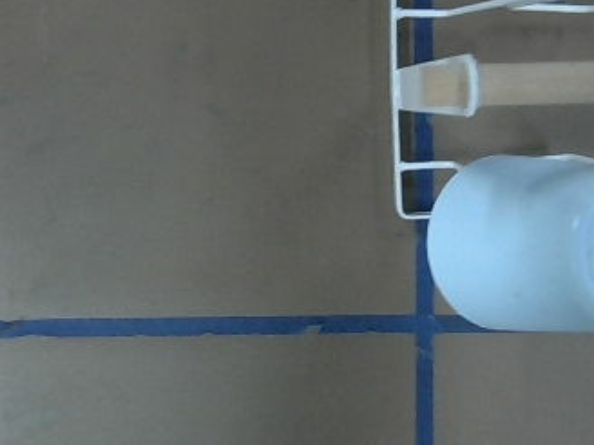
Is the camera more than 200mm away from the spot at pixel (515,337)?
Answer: yes
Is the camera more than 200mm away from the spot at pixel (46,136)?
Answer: yes
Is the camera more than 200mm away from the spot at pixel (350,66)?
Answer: yes
